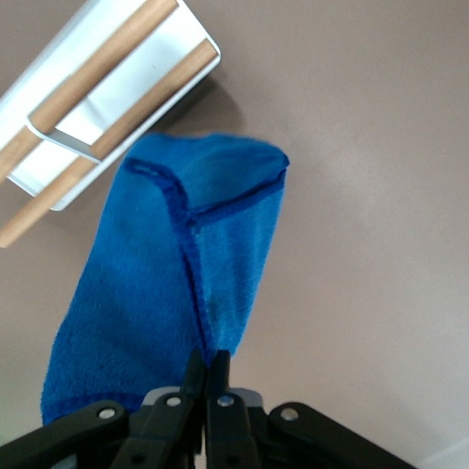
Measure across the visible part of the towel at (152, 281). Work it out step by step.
True size ≈ 8.1 cm
Endpoints: (89, 258), (247, 317)
Apparent size = √((247 - 89)² + (317 - 258)²) = 169 px
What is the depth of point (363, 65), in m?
0.390
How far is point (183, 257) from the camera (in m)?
0.162
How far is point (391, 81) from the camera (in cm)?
40.4
